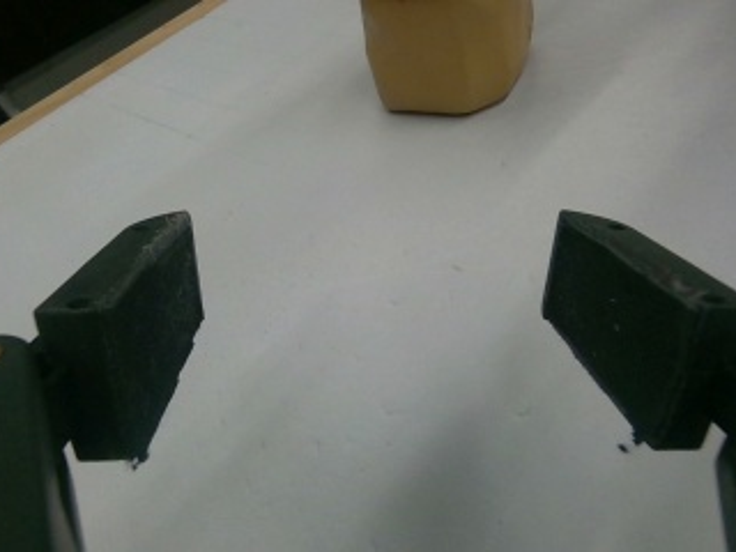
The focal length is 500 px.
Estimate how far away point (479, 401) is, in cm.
14.2
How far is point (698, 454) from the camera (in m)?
0.119
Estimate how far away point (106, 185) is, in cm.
27.4
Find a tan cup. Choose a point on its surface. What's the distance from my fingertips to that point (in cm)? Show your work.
Where the fingertips would meet: at (369, 254), depth ≈ 10.8 cm
Tan cup: at (447, 44), depth ≈ 20.4 cm
Ahead = object depth - fingertip depth = 20.4 - 10.8 = 9.6 cm
Right of the fingertips ≈ 3.6 cm
Down from the fingertips ≈ -9.1 cm
Straight-line distance = √(ahead² + right² + down²) = √(9.6² + 3.6² + (-9.1)²) = 13.7 cm
